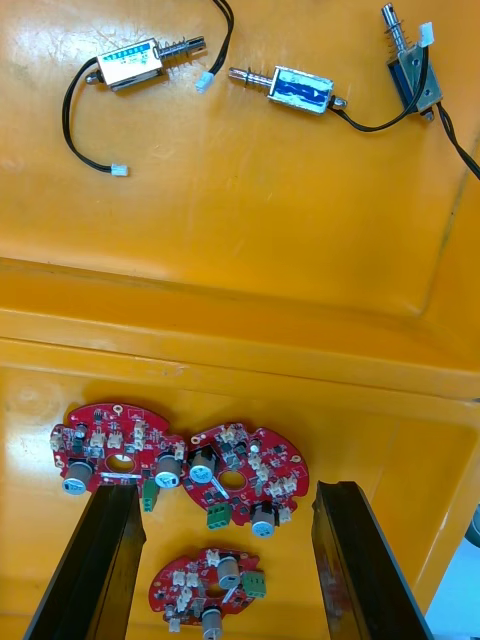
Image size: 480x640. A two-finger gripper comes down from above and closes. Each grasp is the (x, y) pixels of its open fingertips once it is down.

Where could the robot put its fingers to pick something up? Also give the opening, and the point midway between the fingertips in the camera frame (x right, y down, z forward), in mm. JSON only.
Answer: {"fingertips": [[265, 126], [288, 48]], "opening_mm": 38, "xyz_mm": [24, -115, 203]}

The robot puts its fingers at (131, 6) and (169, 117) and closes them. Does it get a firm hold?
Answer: Yes

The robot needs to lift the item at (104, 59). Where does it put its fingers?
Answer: [[143, 21], [168, 101]]

